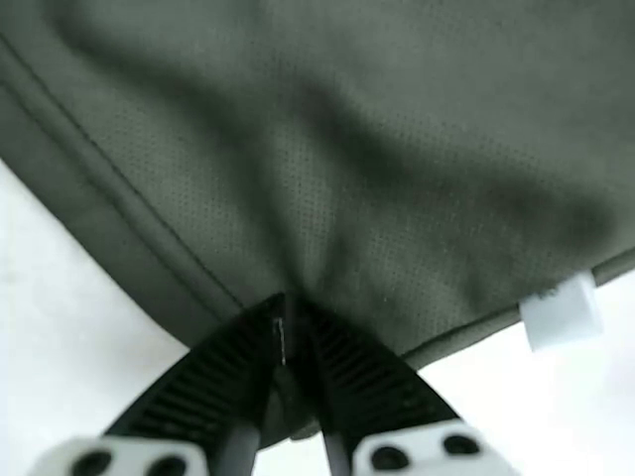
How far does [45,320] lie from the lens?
0.134 m

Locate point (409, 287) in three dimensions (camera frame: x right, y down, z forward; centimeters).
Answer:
(2.4, 1.3, 11.7)

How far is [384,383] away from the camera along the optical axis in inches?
3.60

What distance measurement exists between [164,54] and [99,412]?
11.1cm

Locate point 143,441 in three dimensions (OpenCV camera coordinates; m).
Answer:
(-0.029, 0.034, 0.075)

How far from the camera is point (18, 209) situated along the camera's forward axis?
0.405 feet

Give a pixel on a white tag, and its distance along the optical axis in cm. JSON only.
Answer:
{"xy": [562, 311], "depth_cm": 11.7}

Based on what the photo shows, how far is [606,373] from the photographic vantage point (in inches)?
4.89

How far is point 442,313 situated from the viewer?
0.117 m

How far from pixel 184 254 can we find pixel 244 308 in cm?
2.3

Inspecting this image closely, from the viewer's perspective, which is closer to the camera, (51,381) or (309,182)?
(309,182)

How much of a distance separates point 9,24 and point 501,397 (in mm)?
164

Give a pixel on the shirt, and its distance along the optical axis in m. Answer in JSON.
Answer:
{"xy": [338, 149], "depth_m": 0.114}

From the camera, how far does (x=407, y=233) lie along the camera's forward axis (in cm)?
11.8

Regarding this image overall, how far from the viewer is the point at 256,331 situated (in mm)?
108

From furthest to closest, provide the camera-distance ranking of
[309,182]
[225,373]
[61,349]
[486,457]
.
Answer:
[61,349] → [309,182] → [225,373] → [486,457]

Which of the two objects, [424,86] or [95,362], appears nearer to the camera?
[424,86]

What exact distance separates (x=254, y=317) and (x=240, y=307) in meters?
0.015

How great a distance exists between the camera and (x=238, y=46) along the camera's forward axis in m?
0.107
